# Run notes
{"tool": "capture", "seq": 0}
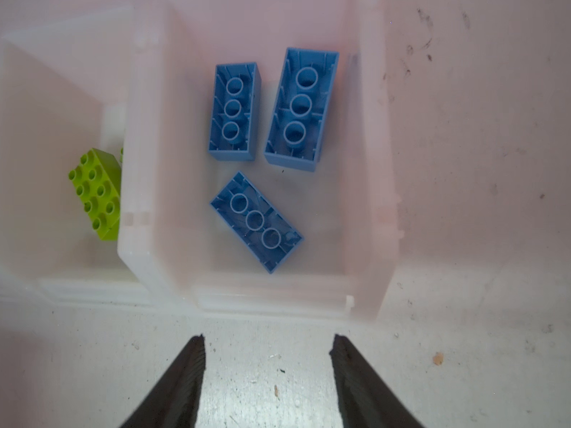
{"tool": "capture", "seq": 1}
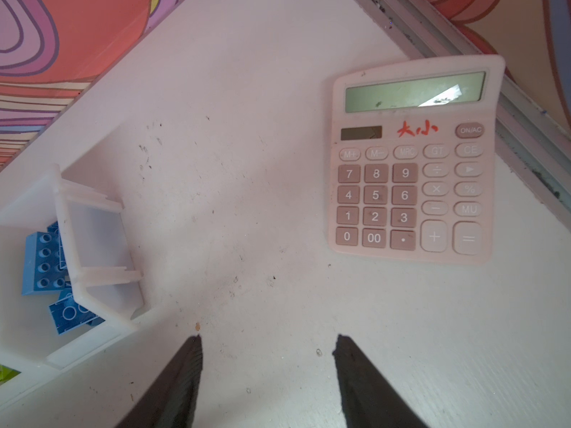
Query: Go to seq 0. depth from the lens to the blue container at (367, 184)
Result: 106 mm
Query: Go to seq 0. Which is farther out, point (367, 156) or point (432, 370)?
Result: Point (432, 370)
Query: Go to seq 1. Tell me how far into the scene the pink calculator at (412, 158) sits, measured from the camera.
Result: 206 mm
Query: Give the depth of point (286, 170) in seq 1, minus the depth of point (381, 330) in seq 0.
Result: 85 mm
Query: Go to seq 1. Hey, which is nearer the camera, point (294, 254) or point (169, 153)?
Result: Point (294, 254)
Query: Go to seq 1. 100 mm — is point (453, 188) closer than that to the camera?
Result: No
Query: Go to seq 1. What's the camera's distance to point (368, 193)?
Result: 212 mm
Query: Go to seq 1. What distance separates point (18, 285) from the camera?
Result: 243 mm
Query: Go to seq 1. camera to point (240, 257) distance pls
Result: 252 mm
